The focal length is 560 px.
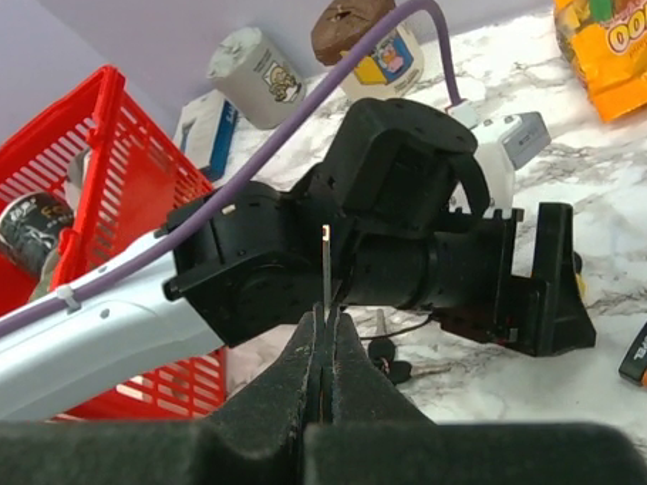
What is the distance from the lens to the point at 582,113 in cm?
54.6

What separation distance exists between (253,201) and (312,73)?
2.031 feet

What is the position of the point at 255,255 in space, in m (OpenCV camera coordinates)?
(-0.033, 0.006, 0.276)

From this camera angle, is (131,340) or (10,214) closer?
(131,340)

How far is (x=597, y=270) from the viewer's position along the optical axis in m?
0.454

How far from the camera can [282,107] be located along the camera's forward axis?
84.2cm

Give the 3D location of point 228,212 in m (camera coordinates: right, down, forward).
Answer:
(-0.050, -0.016, 0.296)

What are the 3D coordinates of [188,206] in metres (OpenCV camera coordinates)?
(-0.076, -0.020, 0.320)

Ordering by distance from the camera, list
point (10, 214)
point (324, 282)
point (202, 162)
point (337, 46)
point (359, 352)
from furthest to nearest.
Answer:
point (202, 162) → point (10, 214) → point (337, 46) → point (324, 282) → point (359, 352)

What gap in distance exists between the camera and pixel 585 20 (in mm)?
522

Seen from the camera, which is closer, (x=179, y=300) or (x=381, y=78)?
(x=179, y=300)

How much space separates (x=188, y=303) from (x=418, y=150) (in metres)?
0.138

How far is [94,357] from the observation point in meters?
0.292

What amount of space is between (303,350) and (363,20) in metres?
0.615

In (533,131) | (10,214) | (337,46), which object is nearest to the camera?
(533,131)

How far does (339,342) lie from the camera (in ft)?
0.389

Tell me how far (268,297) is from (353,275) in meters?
0.053

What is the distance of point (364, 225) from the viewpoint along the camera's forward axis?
0.296 metres

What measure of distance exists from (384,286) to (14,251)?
57.7 centimetres

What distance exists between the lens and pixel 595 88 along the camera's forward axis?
0.501 m

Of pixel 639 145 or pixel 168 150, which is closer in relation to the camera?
pixel 639 145

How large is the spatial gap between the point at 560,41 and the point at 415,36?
231 mm

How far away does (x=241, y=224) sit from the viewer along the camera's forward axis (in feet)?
0.953
